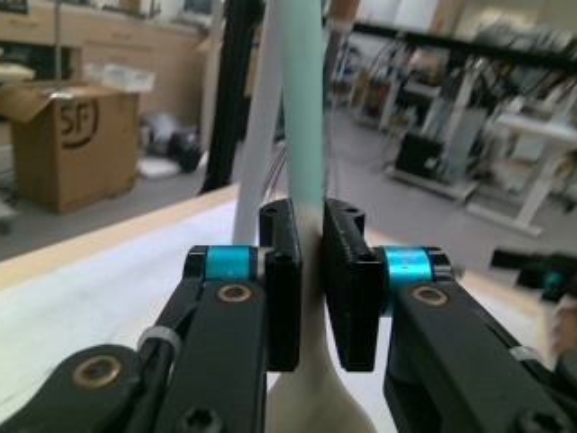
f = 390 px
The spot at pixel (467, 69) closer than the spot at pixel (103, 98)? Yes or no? no
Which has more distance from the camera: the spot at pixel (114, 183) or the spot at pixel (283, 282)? the spot at pixel (114, 183)
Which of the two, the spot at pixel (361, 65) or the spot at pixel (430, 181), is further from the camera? the spot at pixel (361, 65)
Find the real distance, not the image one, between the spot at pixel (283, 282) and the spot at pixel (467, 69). 3.54 meters
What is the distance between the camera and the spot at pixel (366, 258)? 0.08 meters
